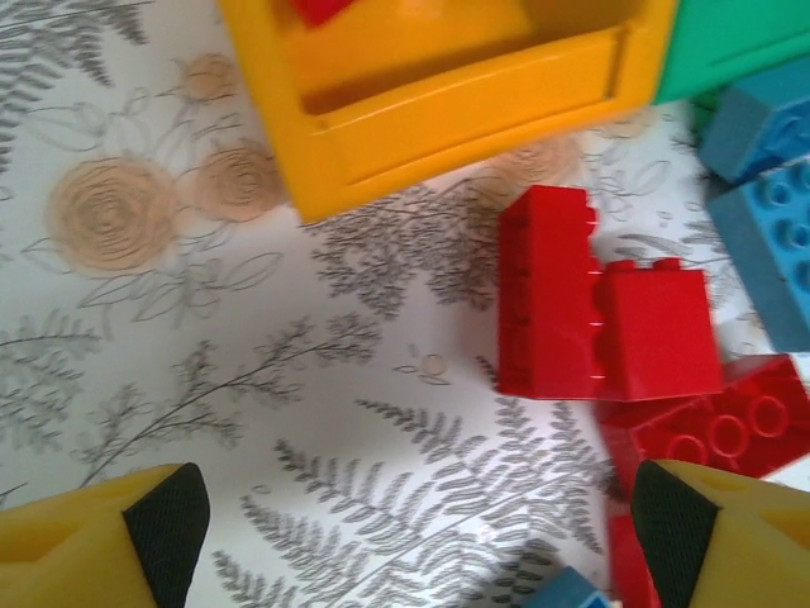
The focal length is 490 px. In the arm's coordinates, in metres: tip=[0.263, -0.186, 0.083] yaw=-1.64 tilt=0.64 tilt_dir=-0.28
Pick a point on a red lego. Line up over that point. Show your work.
Red lego: at (749, 430)
Going straight down, the gripper lands at: (385, 446)
Error right in the picture ~ 0.116 m
Error up in the picture ~ 0.003 m
Picture right, in the arm's axes = (cos(yaw), sin(yaw)) = (cos(-1.64), sin(-1.64)) = (-0.069, -0.998)
Picture up, in the arm's axes = (-sin(yaw), cos(yaw)) = (0.998, -0.069)
Move = error right * picture right + error up * picture up = 0.116 * (-0.069, -0.998) + 0.003 * (0.998, -0.069) = (-0.005, -0.116) m
Goal = tip + move = (0.263, -0.186) + (-0.005, -0.116) = (0.258, -0.302) m
Length of the move = sqrt((-0.005)**2 + (-0.116)**2) = 0.116 m
Lined up before the move (within 0.02 m)? 0.116 >= 0.02, so no
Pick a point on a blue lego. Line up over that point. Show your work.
Blue lego: at (757, 132)
Going straight down, the gripper lands at: (385, 446)
Error right in the picture ~ 0.124 m
Error up in the picture ~ 0.101 m
Picture right, in the arm's axes = (cos(yaw), sin(yaw)) = (cos(-1.64), sin(-1.64)) = (-0.069, -0.998)
Picture up, in the arm's axes = (-sin(yaw), cos(yaw)) = (0.998, -0.069)
Move = error right * picture right + error up * picture up = 0.124 * (-0.069, -0.998) + 0.101 * (0.998, -0.069) = (0.092, -0.131) m
Goal = tip + move = (0.263, -0.186) + (0.092, -0.131) = (0.355, -0.317) m
Length of the move = sqrt(0.092**2 + (-0.131)**2) = 0.160 m
Lined up before the move (within 0.02 m)? 0.160 >= 0.02, so no
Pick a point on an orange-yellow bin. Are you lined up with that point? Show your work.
Orange-yellow bin: at (398, 94)
Going straight down, the gripper lands at: (385, 446)
Error right in the picture ~ 0.000 m
Error up in the picture ~ 0.096 m
Picture right, in the arm's axes = (cos(yaw), sin(yaw)) = (cos(-1.64), sin(-1.64)) = (-0.069, -0.998)
Picture up, in the arm's axes = (-sin(yaw), cos(yaw)) = (0.998, -0.069)
Move = error right * picture right + error up * picture up = 0.000 * (-0.069, -0.998) + 0.096 * (0.998, -0.069) = (0.096, -0.007) m
Goal = tip + move = (0.263, -0.186) + (0.096, -0.007) = (0.359, -0.193) m
Length of the move = sqrt(0.096**2 + (-0.007)**2) = 0.096 m
Lined up (within 0.02 m)? 0.096 >= 0.02, so no
